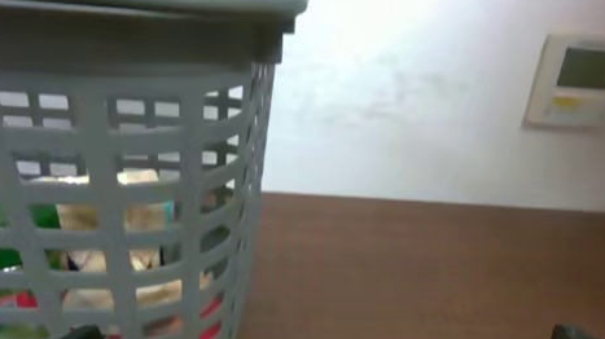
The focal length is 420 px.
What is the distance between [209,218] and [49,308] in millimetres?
84

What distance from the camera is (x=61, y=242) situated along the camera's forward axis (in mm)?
178

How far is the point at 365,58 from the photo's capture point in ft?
1.84

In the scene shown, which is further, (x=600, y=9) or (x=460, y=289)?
(x=600, y=9)

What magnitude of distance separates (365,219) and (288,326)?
9.38 inches

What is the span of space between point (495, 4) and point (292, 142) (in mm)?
323

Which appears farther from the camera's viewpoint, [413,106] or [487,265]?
[413,106]

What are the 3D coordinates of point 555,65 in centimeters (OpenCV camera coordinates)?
(33.7, -13.9, 54.4)

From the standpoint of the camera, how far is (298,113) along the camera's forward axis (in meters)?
0.60

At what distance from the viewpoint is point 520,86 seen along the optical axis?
22.24 inches

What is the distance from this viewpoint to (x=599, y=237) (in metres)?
0.57

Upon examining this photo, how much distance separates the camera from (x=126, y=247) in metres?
0.18

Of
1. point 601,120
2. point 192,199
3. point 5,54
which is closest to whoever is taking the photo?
point 5,54

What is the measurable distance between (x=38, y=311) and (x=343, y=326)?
0.26 metres

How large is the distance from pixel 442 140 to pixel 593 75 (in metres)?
0.22

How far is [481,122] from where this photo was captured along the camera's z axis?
1.935 ft

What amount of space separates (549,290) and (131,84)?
1.574ft

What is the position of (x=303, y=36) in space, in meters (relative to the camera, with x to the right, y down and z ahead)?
(0.003, -0.172, 0.556)

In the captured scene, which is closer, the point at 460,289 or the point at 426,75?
the point at 460,289

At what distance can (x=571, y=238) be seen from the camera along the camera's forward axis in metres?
0.56

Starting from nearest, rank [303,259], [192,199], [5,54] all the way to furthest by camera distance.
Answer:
[5,54]
[192,199]
[303,259]

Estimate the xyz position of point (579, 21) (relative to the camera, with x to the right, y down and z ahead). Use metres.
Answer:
(0.360, -0.192, 0.528)

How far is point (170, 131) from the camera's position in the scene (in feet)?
0.54
